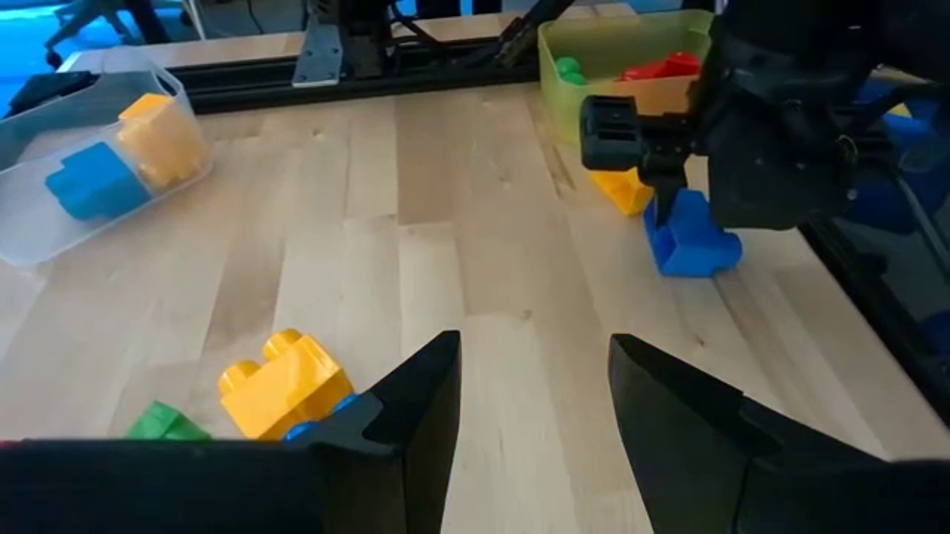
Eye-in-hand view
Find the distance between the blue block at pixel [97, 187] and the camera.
~40.1cm
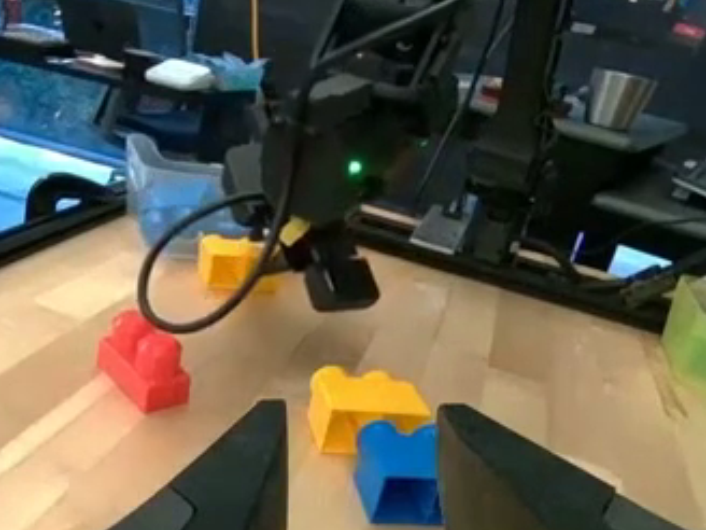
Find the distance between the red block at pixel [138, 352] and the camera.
~41.9cm
